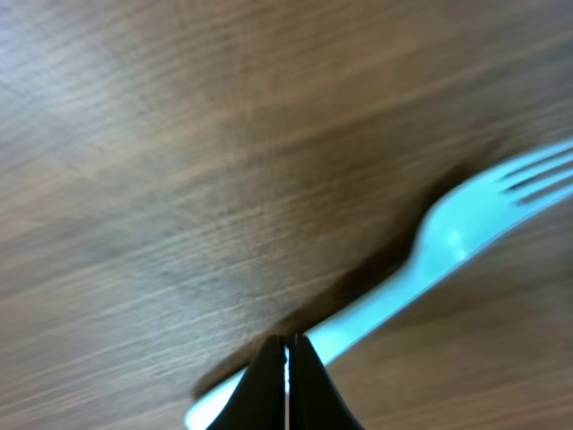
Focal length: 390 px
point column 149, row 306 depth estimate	0.126 m
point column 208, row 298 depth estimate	0.126 m
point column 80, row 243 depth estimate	0.114 m
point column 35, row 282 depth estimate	0.119 m
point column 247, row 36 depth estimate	0.091 m
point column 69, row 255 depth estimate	0.116 m
